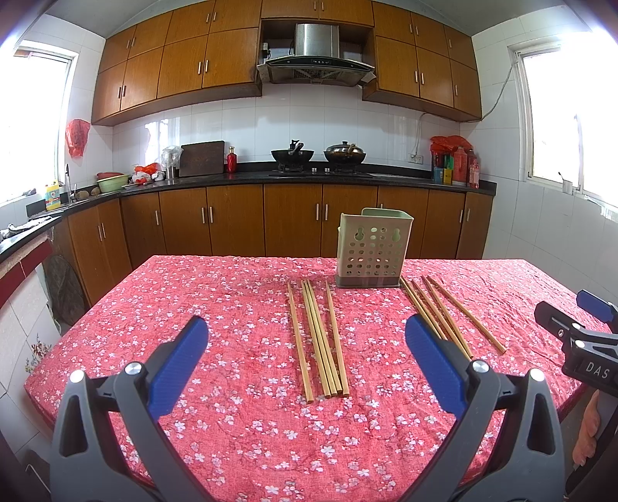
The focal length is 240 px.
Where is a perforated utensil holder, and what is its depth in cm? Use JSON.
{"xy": [374, 238], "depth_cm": 40.8}
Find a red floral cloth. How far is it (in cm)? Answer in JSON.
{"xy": [243, 428], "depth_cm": 17.6}
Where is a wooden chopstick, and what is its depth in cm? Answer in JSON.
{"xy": [290, 293], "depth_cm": 41.4}
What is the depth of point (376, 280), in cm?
44.3
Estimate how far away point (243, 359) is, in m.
0.265
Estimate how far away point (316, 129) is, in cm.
183.6
